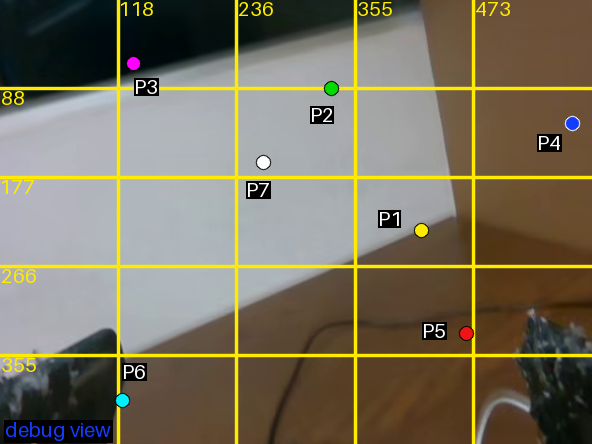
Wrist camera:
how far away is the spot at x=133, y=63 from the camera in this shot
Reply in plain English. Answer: That's 60.7 cm.
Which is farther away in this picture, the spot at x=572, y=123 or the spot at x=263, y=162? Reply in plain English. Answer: The spot at x=263, y=162, by depth.
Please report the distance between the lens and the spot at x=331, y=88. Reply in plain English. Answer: Roughly 63.5 cm.
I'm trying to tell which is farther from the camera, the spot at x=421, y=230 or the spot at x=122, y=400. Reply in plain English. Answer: The spot at x=421, y=230 is farther.
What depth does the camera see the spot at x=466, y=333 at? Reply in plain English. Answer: About 44.6 cm.
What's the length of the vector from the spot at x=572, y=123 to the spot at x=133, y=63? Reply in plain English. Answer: Estimated: 61.8 cm.
